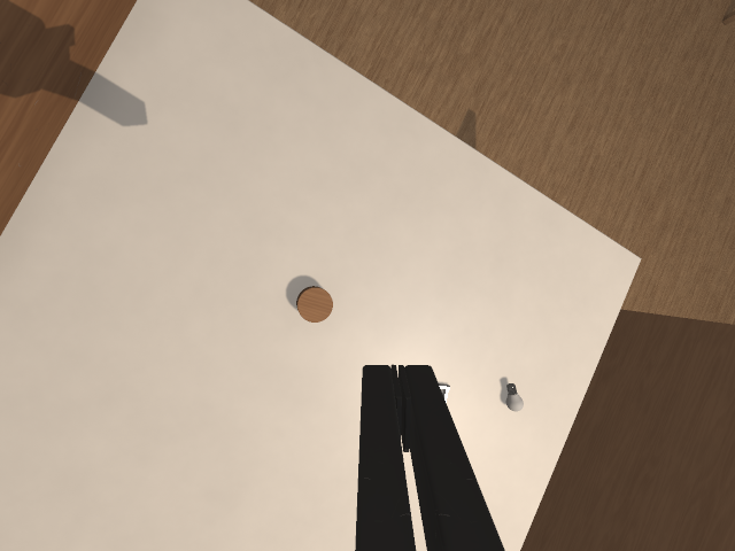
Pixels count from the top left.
1. Find out if the bulb located at (513,398) is farther than 7.6 inches from the camera
(1) Yes (2) No
1
2. In this picture, how far from the camera is the cylinder located at (314,304)?
(1) 9.7 inches (2) 15.4 inches
2
3. How much depth separates the spot at pixel (708,344) from the spot at pixel (642,266)?
(1) 42.8 inches (2) 21.2 inches (3) 10.5 inches
1
4. The spot at pixel (102,257) is how far from the camera?
(1) 28.1 inches (2) 7.2 inches (3) 14.2 inches
3
5. Figure out whether the spot at pixel (24,79) or the spot at pixel (110,328) is nearer the camera.
(1) the spot at pixel (24,79) (2) the spot at pixel (110,328)
1
6. camera to the spot at pixel (77,45) distance pls
(1) 37.2 inches (2) 7.3 inches (3) 12.5 inches (4) 21.6 inches
3
7. Check whether the distance from the camera to the spot at pixel (308,522) exceeds 7.9 inches.
(1) Yes (2) No
1
8. Kindly provide the distance between the spot at pixel (77,45) and the bulb located at (513,398).
(1) 24.3 inches (2) 16.3 inches
1
